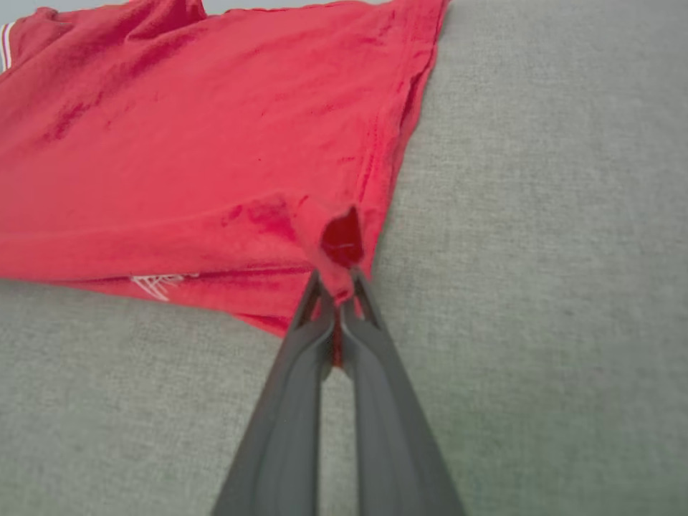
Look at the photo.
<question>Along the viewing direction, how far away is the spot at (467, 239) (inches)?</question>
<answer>5.9</answer>
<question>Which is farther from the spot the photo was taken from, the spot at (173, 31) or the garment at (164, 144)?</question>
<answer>spot at (173, 31)</answer>
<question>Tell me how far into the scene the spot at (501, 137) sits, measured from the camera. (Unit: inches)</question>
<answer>6.9</answer>
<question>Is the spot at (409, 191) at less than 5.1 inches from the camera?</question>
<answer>No.</answer>
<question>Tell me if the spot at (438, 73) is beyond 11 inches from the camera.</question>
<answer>No.</answer>
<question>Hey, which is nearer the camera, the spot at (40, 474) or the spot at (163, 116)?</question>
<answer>spot at (40, 474)</answer>
